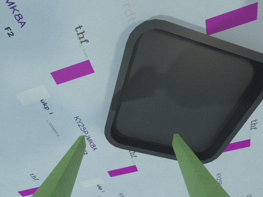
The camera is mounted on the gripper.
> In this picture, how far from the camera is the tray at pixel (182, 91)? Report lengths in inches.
approximately 6.2 in
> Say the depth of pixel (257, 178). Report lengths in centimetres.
approximately 22.5 cm
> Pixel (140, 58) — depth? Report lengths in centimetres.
approximately 14.1 cm
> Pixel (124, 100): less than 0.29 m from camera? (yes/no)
yes
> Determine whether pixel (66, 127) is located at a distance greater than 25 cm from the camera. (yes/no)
no
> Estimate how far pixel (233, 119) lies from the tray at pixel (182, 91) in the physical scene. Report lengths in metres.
approximately 0.072 m
